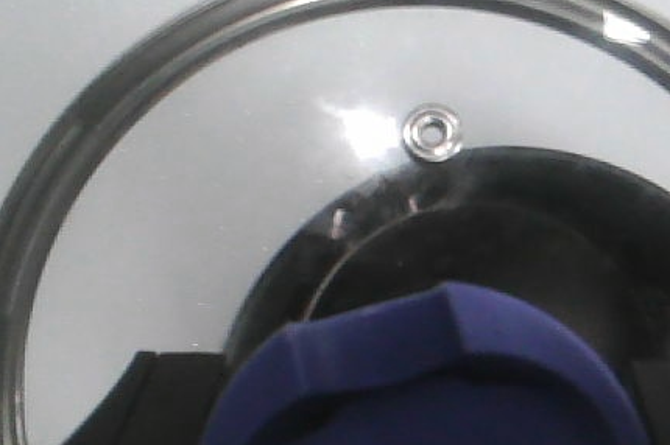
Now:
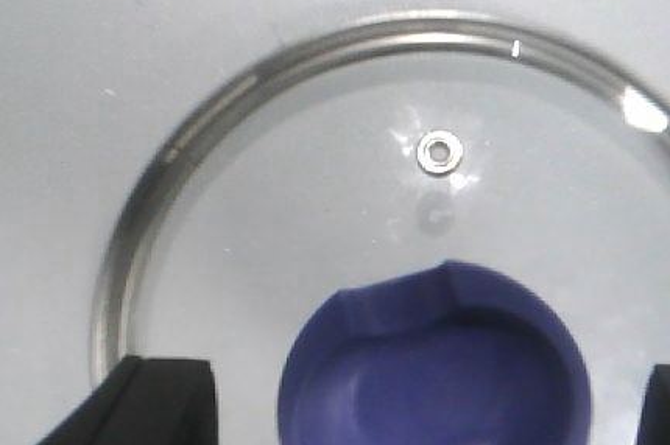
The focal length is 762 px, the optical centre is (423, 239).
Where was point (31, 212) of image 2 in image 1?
out of view
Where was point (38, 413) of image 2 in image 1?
out of view
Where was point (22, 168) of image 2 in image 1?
out of view
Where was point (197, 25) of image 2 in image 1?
out of view
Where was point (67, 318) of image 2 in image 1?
out of view
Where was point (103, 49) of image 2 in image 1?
out of view
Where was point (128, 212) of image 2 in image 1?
out of view
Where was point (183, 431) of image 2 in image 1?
on the gripper
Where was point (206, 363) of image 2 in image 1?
on the gripper
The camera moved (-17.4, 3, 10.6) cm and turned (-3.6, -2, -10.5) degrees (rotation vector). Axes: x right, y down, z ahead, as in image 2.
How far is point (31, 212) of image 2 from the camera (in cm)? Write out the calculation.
Match in image 1: out of view, so can't triangulate
Depth by eye: about 20.1 cm
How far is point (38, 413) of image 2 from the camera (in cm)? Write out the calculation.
Match in image 1: out of view, so can't triangulate
Depth by eye: about 20.6 cm
